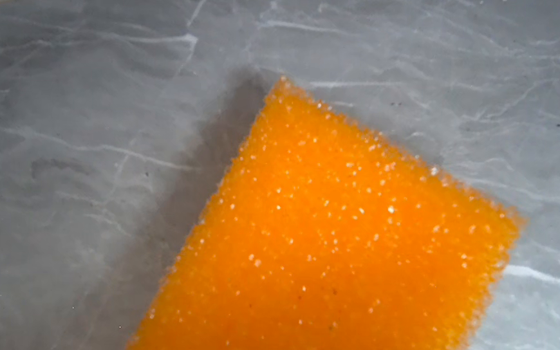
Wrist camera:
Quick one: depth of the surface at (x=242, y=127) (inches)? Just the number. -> 5.1
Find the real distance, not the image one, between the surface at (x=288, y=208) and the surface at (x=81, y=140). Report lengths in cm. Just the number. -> 6.4
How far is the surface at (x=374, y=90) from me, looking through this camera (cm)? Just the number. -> 13.5
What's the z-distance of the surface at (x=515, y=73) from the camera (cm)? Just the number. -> 13.9
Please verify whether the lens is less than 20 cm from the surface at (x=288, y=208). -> yep
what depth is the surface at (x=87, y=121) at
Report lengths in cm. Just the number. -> 12.6
